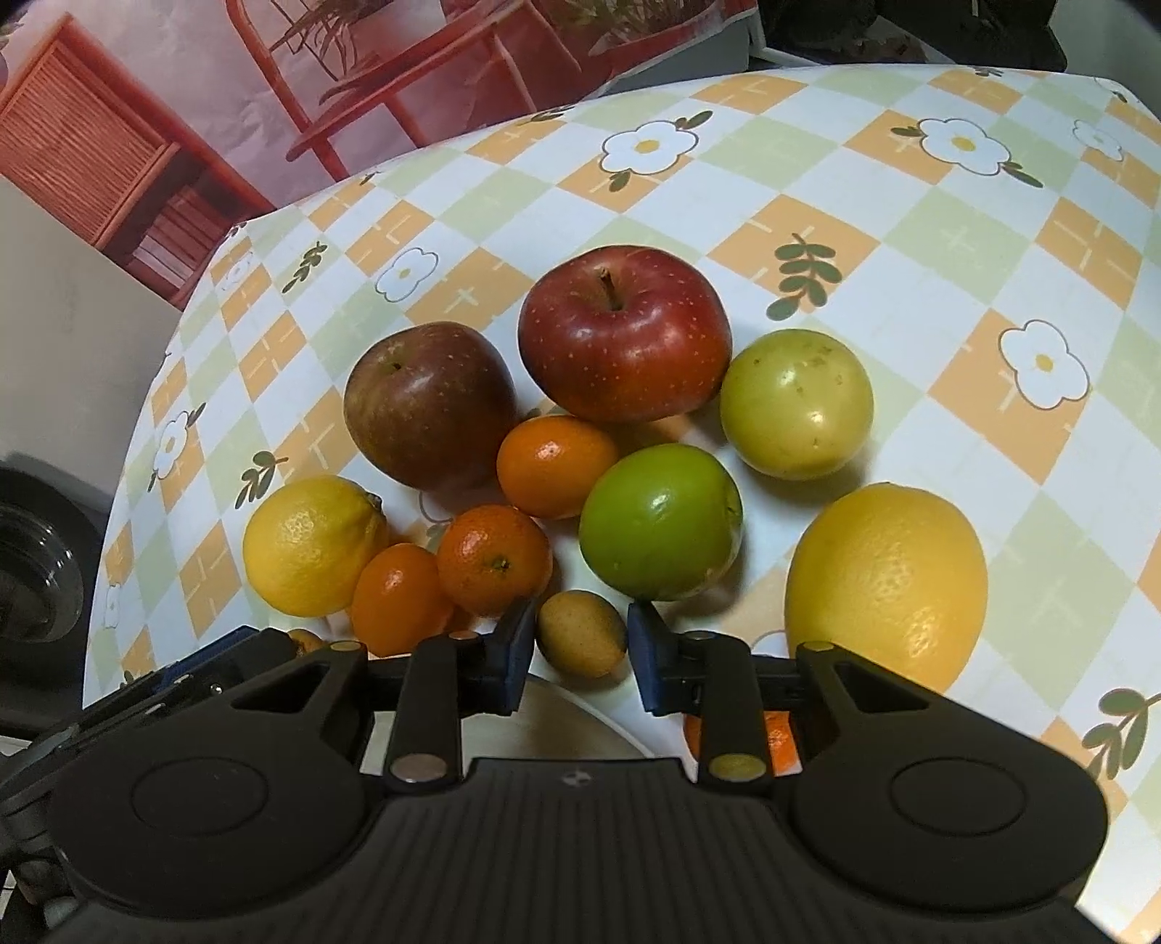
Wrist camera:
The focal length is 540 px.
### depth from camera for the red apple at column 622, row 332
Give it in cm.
15.3 centimetres

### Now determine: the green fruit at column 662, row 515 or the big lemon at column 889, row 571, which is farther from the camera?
The green fruit

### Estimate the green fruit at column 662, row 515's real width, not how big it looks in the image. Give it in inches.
1.8 inches

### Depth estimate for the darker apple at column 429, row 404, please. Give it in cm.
17.2 centimetres

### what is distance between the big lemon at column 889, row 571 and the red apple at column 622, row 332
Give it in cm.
9.7 centimetres

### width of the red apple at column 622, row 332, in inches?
2.6 inches

